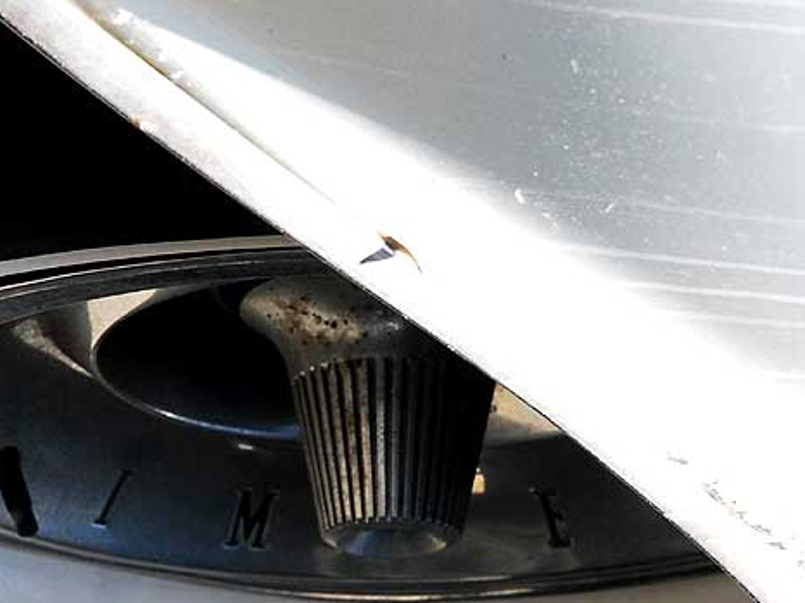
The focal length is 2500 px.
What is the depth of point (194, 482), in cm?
94.2
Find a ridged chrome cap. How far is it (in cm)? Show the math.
Pixel: (375, 415)
Endpoints: (306, 277), (441, 546)
Size in the image = sqrt((441 - 306)^2 + (546 - 277)^2) = 301 px
Physical size: about 9.9 cm
Distance from the camera = focal length * physical size / size in the image = 2500 * 9.9 / 301 = 82.2 cm
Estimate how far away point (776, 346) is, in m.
0.582
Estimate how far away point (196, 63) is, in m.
0.572
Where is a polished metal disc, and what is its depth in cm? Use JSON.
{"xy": [187, 443], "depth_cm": 94.0}
